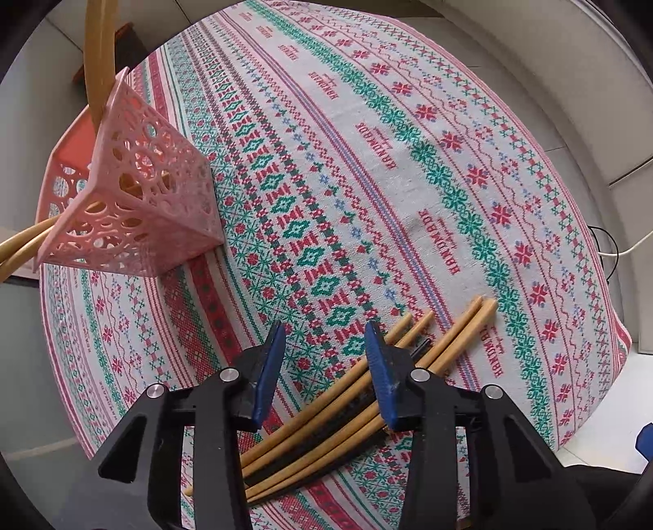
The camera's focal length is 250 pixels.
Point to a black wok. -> Not in frame
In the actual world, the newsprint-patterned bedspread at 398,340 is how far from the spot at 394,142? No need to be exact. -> Newsprint-patterned bedspread not found
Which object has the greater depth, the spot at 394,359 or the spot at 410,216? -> The spot at 410,216
